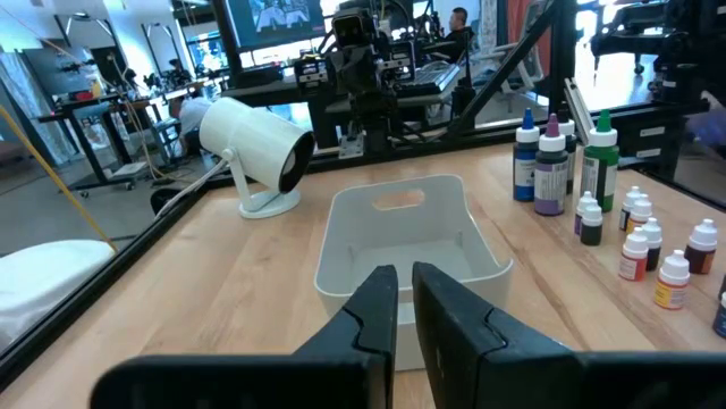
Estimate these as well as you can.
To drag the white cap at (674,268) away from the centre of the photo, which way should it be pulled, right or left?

right

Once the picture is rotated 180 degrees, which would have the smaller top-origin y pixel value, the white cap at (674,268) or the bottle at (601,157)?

the white cap

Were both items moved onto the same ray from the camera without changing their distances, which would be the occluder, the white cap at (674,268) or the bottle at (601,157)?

the white cap

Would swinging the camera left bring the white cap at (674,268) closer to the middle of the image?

no

